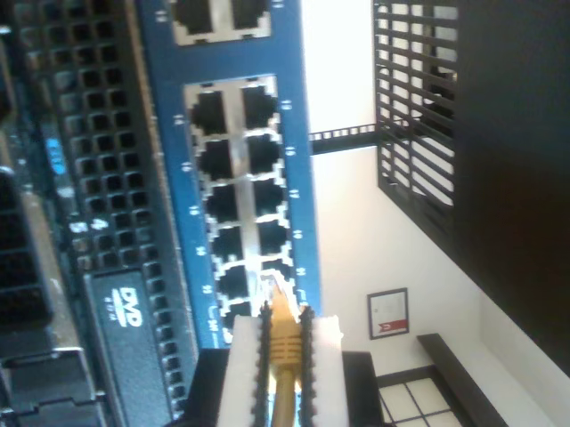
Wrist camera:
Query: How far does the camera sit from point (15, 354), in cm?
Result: 15.3 cm
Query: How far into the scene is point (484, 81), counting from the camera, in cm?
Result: 35.2 cm
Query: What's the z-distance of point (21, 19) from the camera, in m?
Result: 0.127 m
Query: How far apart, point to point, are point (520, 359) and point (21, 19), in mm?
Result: 3927 mm
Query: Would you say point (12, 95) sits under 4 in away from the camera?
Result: no
